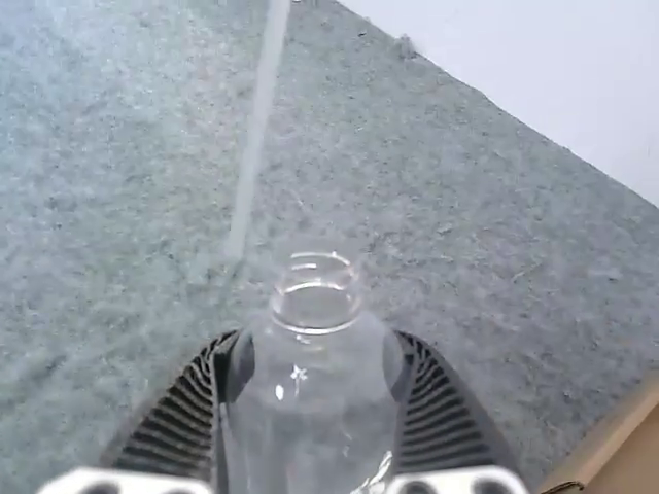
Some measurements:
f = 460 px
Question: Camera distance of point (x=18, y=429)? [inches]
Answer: 8.3

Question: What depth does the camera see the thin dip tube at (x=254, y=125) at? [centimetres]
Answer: 36.0

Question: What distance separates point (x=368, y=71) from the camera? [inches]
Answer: 16.9

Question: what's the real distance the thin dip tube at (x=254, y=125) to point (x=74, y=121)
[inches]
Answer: 5.0

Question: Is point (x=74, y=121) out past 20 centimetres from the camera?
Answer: yes

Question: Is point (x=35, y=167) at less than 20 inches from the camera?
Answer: yes

